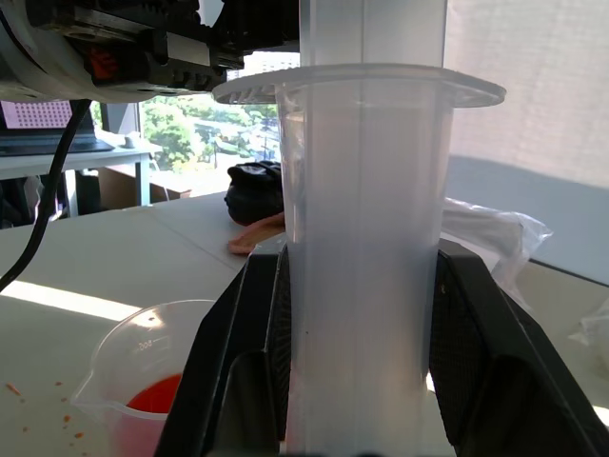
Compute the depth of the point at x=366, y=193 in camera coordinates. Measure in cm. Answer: Estimated at 7.4 centimeters.
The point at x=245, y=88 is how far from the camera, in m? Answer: Approximately 0.076 meters.
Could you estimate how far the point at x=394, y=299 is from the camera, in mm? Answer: About 79 millimeters.
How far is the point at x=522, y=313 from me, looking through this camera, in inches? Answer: Approximately 2.5 inches.
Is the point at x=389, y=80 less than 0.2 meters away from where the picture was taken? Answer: yes
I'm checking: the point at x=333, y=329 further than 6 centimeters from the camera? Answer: yes
